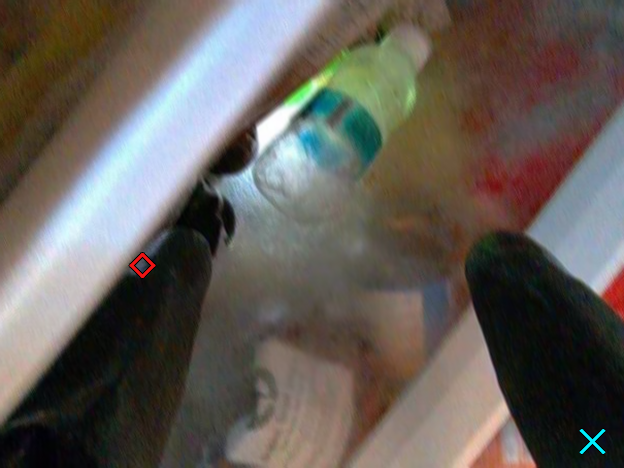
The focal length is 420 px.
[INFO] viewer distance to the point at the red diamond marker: 7.6 centimeters
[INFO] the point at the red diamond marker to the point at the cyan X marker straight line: 7.7 centimeters
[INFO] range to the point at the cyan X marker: 6.2 centimeters
